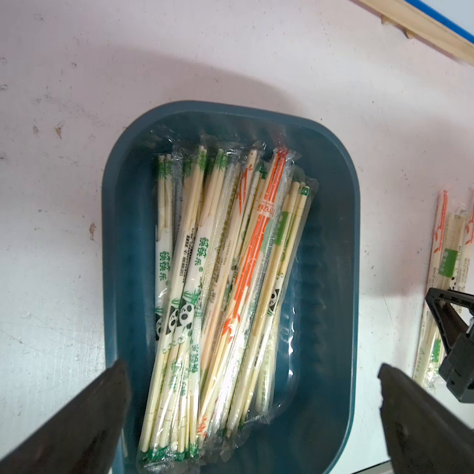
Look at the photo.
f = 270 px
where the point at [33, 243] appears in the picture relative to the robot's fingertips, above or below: above
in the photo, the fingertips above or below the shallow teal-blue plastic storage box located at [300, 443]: above
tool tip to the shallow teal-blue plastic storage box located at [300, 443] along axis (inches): 2.3
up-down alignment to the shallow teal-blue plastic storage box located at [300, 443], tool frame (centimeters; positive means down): 15.3
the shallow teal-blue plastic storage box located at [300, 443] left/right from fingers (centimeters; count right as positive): 4.1
